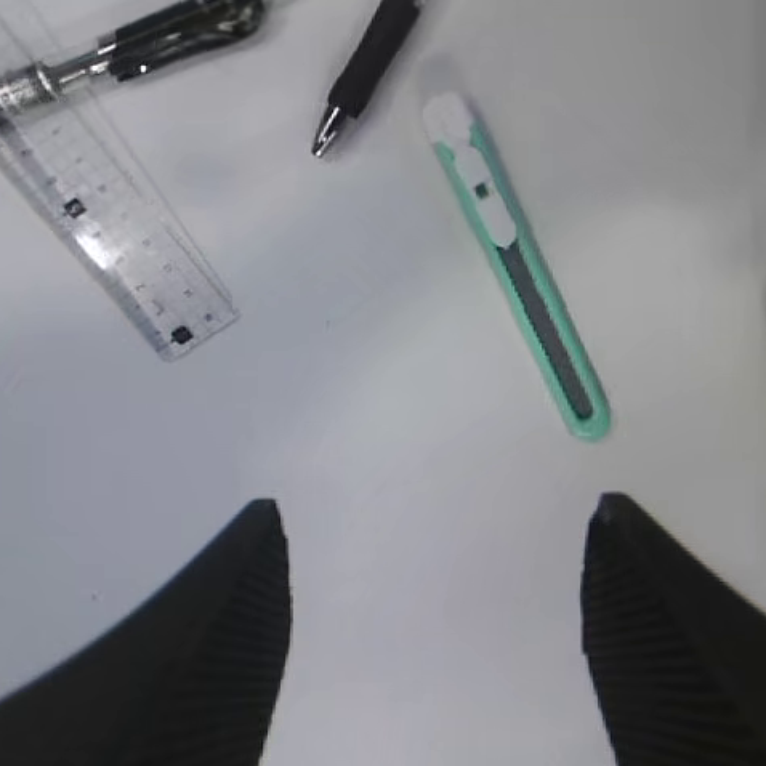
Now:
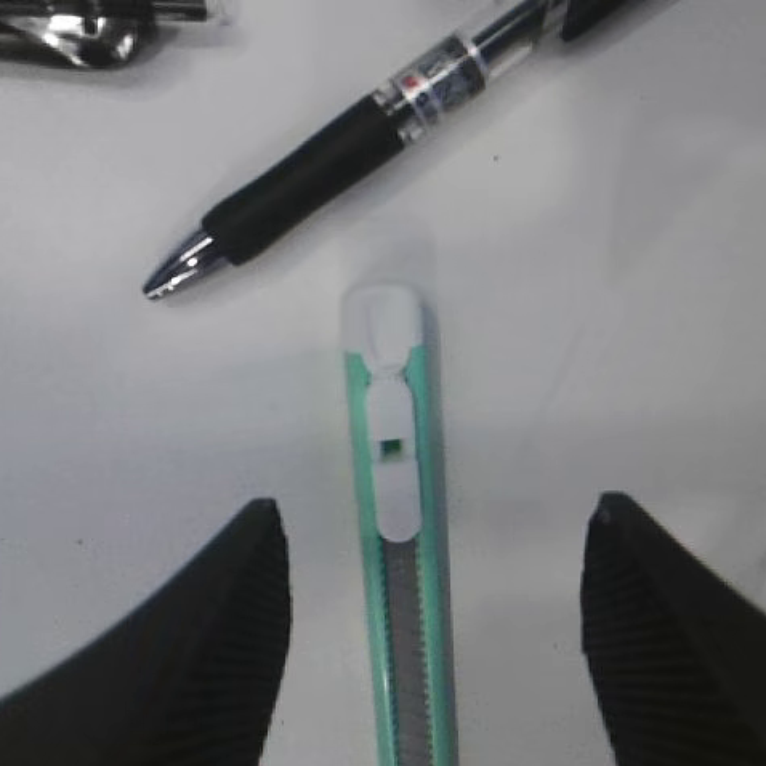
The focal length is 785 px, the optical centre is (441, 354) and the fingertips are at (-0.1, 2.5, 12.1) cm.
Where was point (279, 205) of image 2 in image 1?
[367, 69]
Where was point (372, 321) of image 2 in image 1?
[441, 118]
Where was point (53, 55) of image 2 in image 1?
[220, 38]
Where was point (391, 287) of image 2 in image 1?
[445, 94]
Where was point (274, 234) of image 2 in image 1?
[370, 89]
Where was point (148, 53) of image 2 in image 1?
[263, 19]
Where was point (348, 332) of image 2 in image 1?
[430, 131]
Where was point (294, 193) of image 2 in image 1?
[373, 57]
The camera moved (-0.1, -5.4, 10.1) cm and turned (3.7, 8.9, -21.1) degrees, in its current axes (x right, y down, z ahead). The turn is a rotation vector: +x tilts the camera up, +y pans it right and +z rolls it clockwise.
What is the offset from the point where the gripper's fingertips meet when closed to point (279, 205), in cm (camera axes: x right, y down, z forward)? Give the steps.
Match in image 1: (367, 69)
Lens distortion: small
Without the rotation = (367, 69) rotated by (-3.7, -8.9, 21.1) degrees = (346, 91)
Shift in y = 91 - 205 = -114 px
Pixels from centre = 91 - 354 = -263 px
Depth = (focal length × move down - pixels from centre × move ahead) / shift = (785 × (-5.4) - (-263) × 10.1) / (-114) = (-4239 - (-2656.3)) / (-114) = -1582.7 / (-114) = 13.9 cm
Right of the camera = (x - centre x) × depth / focal length = (279 - 441) × 13.9 / 785 = -2.9 cm
Down from the camera = (y - centre y) × depth / focal length = (205 - 354) × 13.9 / 785 = -2.6 cm
From the fingertips = (right, down, depth) - fingertips = (-2.9, -2.6, 13.9) - (-0.1, 2.5, 12.1) = (-2.8, -5.1, 1.8) cm
Between the fingers? no
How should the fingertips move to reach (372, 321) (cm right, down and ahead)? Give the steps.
Match in image 1: (441, 118)
Lens distortion: small
Without the rotation = (441, 118) rotated by (-3.7, -8.9, 21.1) degrees = (397, 164)
Shift in y = 164 - 321 = -157 px
Pixels from centre = 164 - 354 = -190 px
Depth = (focal length × move down - pixels from centre × move ahead) / shift = (785 × (-5.4) - (-190) × 10.1) / (-157) = (-4239 - (-1919)) / (-157) = -2320 / (-157) = 14.8 cm
Right of the camera = (x - centre x) × depth / focal length = (372 - 441) × 14.8 / 785 = -1.3 cm
Down from the camera = (y - centre y) × depth / focal length = (321 - 354) × 14.8 / 785 = -0.6 cm
From the fingertips = (right, down, depth) - fingertips = (-1.3, -0.6, 14.8) - (-0.1, 2.5, 12.1) = (-1.2, -3.1, 2.7) cm
Between the fingers? no
